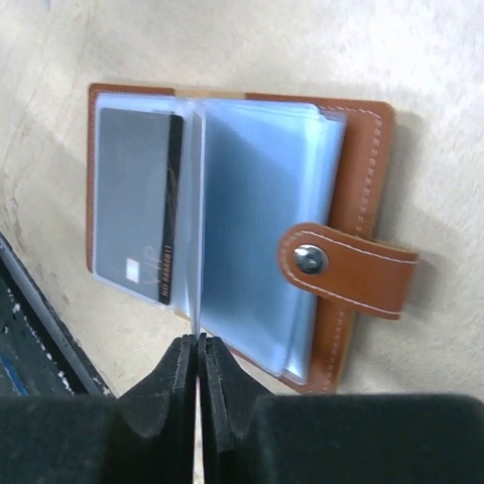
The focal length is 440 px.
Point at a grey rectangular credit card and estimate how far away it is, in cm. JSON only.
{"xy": [138, 151], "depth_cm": 19.9}
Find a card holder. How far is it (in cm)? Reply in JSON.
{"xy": [361, 282], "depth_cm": 12.5}
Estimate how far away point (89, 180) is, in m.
0.236
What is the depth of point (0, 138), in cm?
32.2
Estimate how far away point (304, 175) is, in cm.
13.8
